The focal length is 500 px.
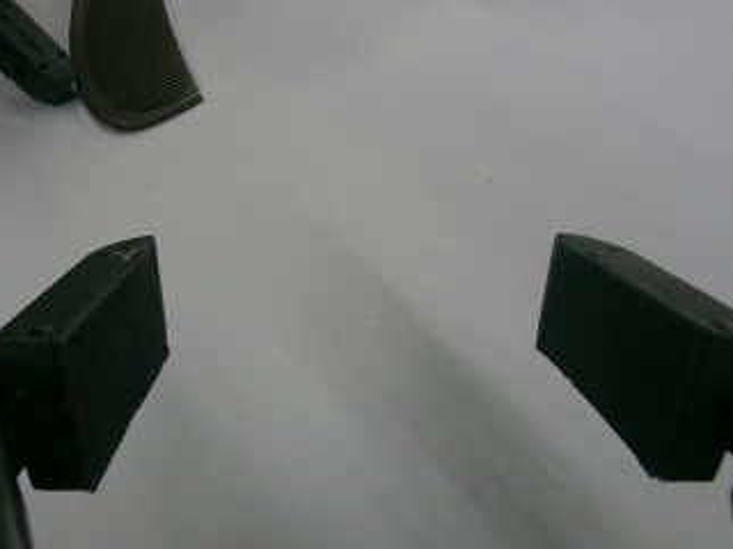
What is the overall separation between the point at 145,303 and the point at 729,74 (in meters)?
0.205

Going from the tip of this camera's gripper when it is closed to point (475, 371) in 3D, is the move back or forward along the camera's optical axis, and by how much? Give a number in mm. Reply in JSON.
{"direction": "forward", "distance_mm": 32}

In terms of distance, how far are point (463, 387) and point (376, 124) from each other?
0.105 metres

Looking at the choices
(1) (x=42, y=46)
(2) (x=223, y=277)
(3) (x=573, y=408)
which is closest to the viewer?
(3) (x=573, y=408)

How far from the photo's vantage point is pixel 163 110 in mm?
208

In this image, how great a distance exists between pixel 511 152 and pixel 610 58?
57 mm

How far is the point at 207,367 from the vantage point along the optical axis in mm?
155

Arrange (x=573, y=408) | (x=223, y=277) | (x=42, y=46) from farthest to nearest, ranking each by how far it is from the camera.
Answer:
1. (x=42, y=46)
2. (x=223, y=277)
3. (x=573, y=408)

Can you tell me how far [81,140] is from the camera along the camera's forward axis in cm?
21.0

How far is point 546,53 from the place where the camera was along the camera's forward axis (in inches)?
7.85

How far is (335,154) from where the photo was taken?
0.189 meters

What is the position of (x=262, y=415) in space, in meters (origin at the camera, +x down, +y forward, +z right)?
(0.042, 0.146, -0.031)

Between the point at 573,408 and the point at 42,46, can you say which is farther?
the point at 42,46

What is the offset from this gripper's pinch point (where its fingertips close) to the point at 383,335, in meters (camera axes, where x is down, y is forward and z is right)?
(0.012, 0.040, 0.007)

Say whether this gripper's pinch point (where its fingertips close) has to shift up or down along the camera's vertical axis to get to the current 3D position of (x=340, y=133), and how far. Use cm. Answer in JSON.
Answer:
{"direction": "up", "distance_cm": 6.1}

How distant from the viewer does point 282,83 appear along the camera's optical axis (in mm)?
210

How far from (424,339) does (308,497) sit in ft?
0.182

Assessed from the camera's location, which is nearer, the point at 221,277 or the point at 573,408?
the point at 573,408

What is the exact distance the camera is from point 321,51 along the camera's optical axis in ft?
0.711

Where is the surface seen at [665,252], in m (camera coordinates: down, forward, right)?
(-0.006, 0.155, 0.088)

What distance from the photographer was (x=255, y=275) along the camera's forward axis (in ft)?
0.552

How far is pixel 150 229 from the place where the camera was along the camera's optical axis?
0.599ft

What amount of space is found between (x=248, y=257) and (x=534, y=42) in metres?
0.141

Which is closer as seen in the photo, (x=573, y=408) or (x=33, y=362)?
(x=33, y=362)

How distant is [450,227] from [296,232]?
52mm

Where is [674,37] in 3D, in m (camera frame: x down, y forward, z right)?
(-0.088, 0.195, 0.113)

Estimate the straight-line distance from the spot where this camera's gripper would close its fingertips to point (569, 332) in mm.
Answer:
43
